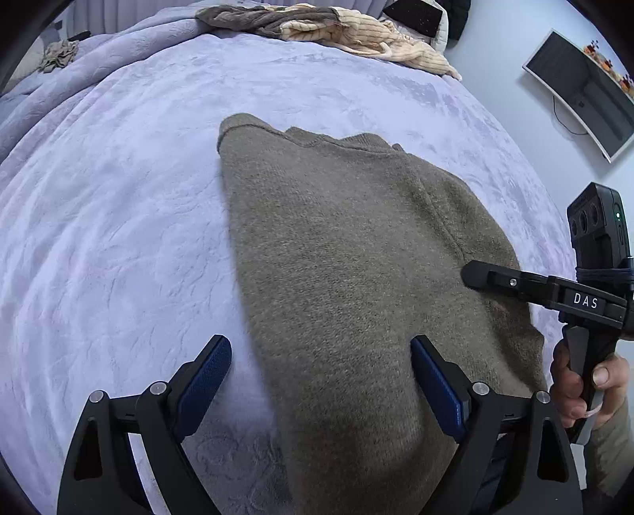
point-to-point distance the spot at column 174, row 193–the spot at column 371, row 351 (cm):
18.1
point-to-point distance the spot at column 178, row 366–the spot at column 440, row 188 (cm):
22.6
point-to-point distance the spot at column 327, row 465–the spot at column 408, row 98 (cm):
52.2
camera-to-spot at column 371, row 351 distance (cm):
9.7
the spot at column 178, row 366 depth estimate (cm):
11.6
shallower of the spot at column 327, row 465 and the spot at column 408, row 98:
spot at column 327, row 465
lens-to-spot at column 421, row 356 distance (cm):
9.6
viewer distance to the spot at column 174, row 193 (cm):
16.4
